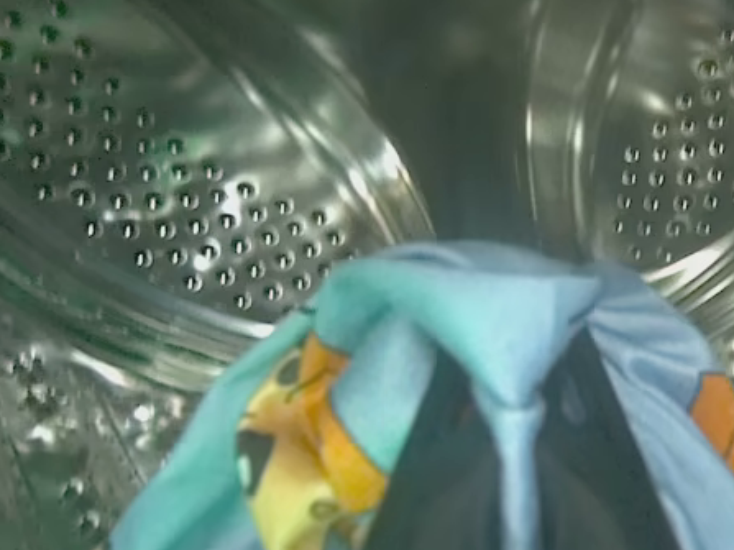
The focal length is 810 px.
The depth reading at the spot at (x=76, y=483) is 34.1 cm.
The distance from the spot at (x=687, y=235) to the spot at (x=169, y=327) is 23.5 cm.
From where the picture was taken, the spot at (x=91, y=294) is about 37.9 cm away.
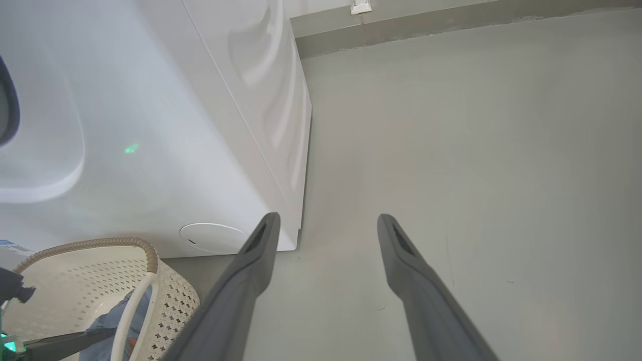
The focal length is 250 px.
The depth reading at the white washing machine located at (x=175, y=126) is 17.9 cm.
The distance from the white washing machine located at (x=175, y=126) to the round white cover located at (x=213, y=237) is 19.8 cm.
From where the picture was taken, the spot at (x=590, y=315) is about 23.6 cm away.
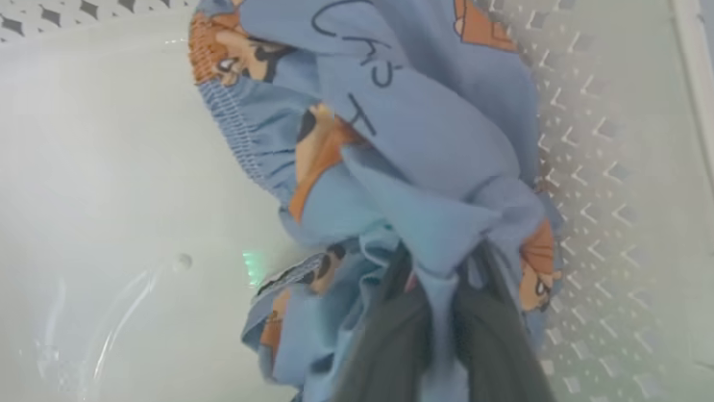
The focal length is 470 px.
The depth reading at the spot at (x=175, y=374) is 19.9 cm.
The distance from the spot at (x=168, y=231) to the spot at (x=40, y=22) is 7.9 cm.
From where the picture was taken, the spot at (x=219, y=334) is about 19.9 cm away.
